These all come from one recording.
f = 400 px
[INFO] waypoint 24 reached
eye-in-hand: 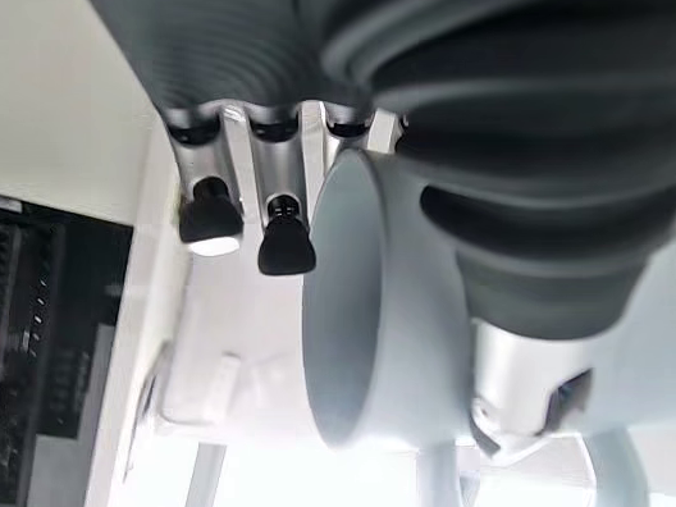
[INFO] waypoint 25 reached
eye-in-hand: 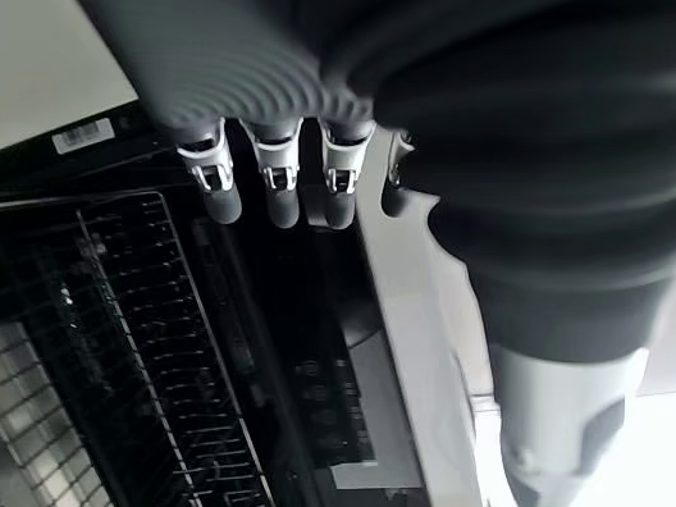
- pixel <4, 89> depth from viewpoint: 33.6 cm.
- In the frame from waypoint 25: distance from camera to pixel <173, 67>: 7.4 cm.
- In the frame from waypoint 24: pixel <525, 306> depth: 7.5 cm.
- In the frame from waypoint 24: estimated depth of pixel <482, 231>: 6.8 cm.
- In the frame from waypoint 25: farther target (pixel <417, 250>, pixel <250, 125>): Pixel <417, 250>.
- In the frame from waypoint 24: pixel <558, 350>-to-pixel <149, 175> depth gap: 54.9 cm.
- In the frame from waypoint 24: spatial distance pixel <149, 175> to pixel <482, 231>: 65.3 cm.
